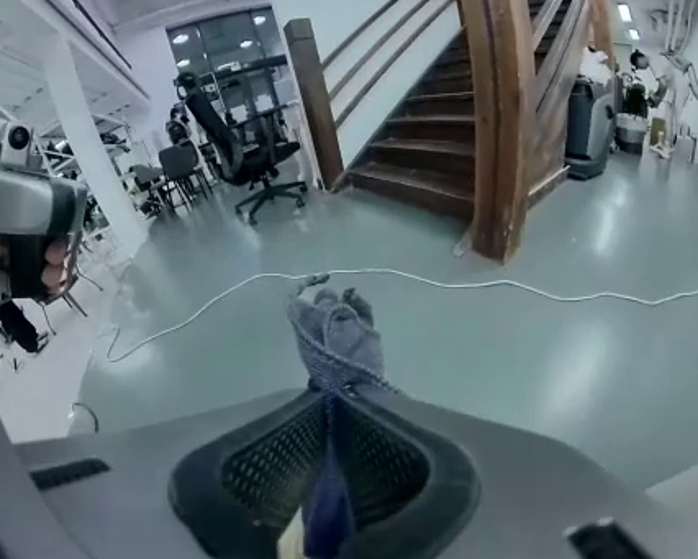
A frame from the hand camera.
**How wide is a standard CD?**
A standard CD is 12 centimetres in diameter.

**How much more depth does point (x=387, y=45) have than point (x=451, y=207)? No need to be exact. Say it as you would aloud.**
thirty-two centimetres

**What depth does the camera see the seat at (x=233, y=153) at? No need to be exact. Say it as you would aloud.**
one hundred thirty-nine centimetres

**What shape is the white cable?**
Long, thin and wavy

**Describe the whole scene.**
A gripper with dark, perforated jaws points out over a shiny grey-green floor in an indoor workspace, with a bundle of bluish-grey material at its tip. A thin white cable runs across the floor. Behind it are a wooden staircase, a black office chair and other furniture.

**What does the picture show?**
It shows a gripper's view of an indoor workspace with a wooden staircase, chairs and a white cable on the floor.

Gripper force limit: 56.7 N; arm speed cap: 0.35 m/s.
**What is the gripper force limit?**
56.7 N

